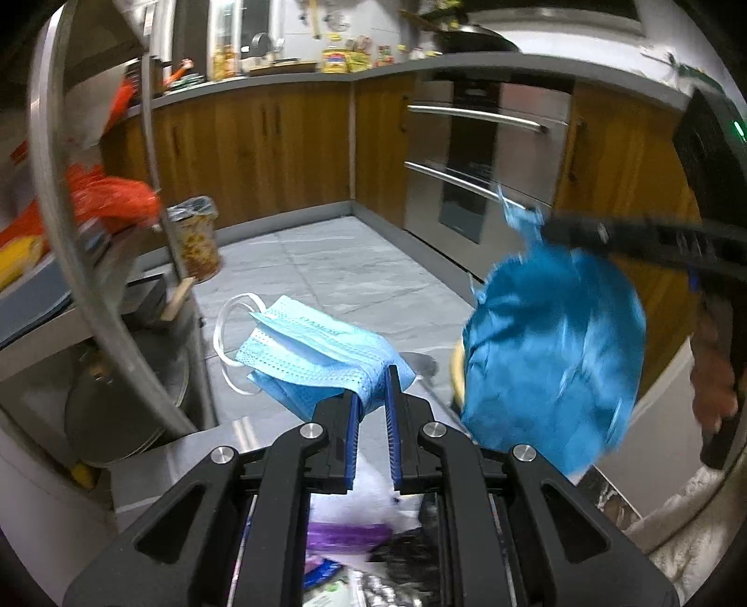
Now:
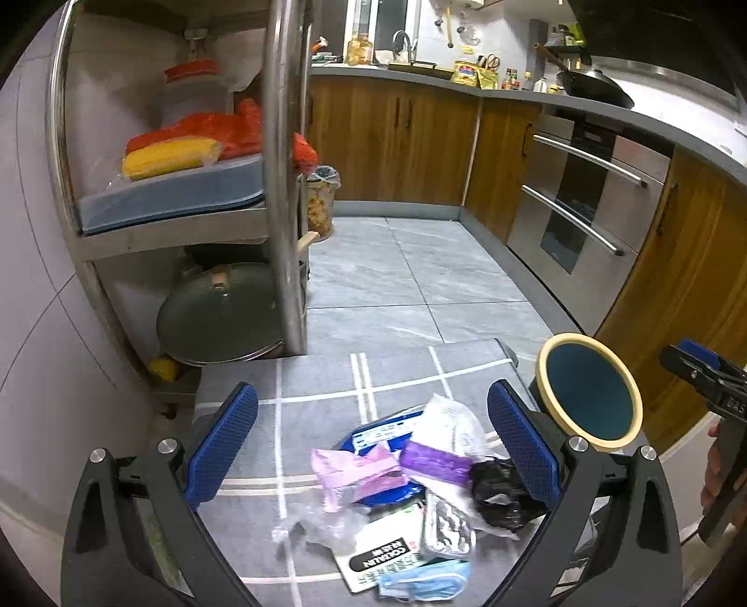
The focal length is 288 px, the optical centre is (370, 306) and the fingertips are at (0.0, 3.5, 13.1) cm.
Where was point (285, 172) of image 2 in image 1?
[79, 262]
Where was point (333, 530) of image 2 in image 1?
out of view
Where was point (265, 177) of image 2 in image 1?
[64, 275]
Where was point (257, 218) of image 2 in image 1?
[74, 320]
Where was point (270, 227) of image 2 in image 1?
[89, 325]
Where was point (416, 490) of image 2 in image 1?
[335, 567]
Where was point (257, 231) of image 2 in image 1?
[81, 331]
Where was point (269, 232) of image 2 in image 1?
[90, 330]
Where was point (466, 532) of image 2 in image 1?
[405, 601]
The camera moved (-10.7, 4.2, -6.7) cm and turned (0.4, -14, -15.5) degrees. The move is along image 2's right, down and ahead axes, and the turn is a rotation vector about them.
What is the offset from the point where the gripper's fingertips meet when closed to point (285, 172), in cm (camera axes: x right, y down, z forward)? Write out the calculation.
In image 1: (79, 262)
Lens distortion: too large to triangulate
Depth by eye ≈ 27.5 cm
Right of the camera ≈ -9.2 cm
Down from the camera ≈ -14.3 cm
From the fingertips = (right, down, depth) - fingertips = (-9.2, -14.3, 27.5) - (0.0, 3.5, 13.1) = (-9.2, -17.8, 14.4) cm
Would the fingertips close on that exact spot? no
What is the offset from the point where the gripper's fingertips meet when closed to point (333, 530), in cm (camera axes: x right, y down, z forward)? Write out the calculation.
In image 1: out of view, so can't triangulate
Depth by eye ≈ 22.4 cm
Right of the camera ≈ -3.8 cm
Down from the camera ≈ 22.7 cm
From the fingertips = (right, down, depth) - fingertips = (-3.8, 22.7, 22.4) - (0.0, 3.5, 13.1) = (-3.8, 19.2, 9.3) cm
Would the fingertips close on that exact spot? no
